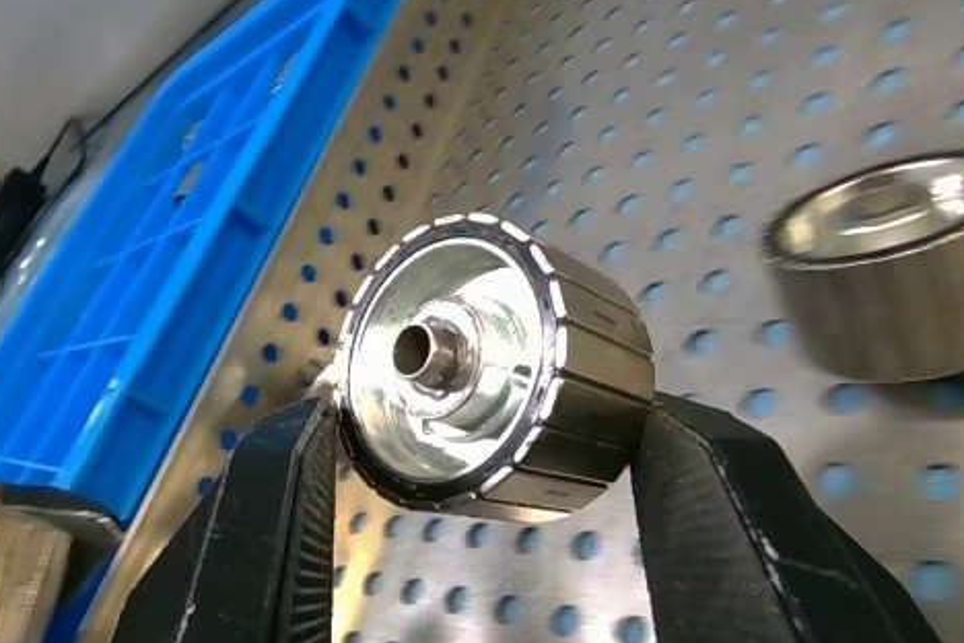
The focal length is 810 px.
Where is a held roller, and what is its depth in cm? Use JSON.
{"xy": [495, 363], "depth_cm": 9.7}
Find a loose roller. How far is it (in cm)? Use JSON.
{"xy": [917, 258], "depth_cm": 10.9}
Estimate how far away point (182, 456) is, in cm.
22.9
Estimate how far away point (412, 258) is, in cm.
11.2
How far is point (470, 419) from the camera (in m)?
0.097
